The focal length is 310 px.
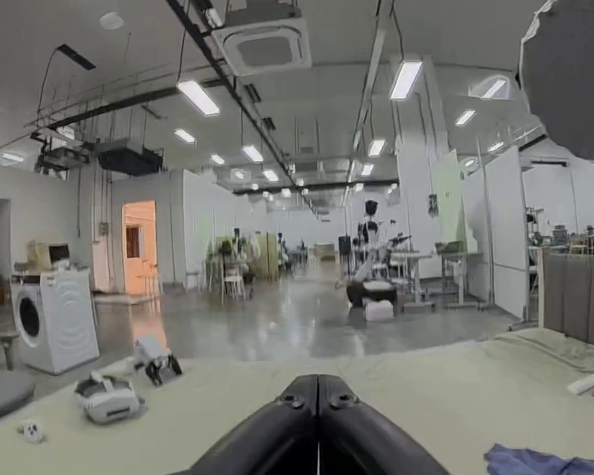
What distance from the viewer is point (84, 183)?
6631 millimetres

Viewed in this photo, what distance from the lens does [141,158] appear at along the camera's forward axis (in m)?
6.561

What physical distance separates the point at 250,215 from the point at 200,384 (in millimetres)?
6995

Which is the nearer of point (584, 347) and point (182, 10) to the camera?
point (584, 347)

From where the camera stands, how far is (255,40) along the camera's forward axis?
10.095 ft

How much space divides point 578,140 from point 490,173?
8.036 ft

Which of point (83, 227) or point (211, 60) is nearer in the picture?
point (211, 60)

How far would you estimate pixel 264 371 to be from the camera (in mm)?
1128

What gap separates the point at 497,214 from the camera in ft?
10.166

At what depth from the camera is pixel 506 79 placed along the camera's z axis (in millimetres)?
6086

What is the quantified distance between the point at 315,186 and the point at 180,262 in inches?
145.78

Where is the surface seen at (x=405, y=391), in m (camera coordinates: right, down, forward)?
(0.328, 0.476, 0.854)

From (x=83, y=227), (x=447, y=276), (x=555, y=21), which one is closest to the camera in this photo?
(x=555, y=21)

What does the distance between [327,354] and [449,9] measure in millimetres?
6008

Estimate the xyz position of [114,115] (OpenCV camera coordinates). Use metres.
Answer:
(-4.552, -3.011, 6.605)

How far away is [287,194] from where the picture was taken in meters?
7.918

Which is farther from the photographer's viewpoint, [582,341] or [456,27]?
[456,27]

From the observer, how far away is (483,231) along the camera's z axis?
11.607ft

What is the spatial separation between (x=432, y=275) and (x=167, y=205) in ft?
19.388

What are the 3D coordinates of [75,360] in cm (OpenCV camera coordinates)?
(-192.5, 103.5, 214.2)

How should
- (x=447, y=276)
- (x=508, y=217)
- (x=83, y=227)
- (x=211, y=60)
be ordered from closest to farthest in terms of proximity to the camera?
(x=508, y=217), (x=211, y=60), (x=447, y=276), (x=83, y=227)

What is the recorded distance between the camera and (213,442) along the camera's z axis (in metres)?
0.653

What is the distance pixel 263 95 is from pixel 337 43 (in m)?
2.525
